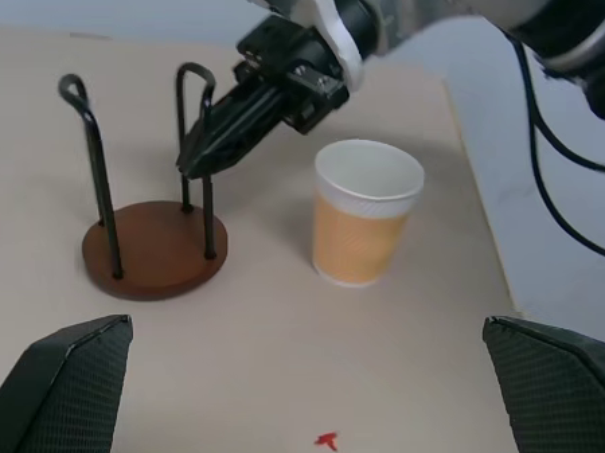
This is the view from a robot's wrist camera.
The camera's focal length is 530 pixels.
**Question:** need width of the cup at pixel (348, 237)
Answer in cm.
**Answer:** about 6.0 centimetres

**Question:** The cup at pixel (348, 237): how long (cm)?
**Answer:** about 10.0 centimetres

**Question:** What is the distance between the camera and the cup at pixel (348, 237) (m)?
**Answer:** about 0.350 metres

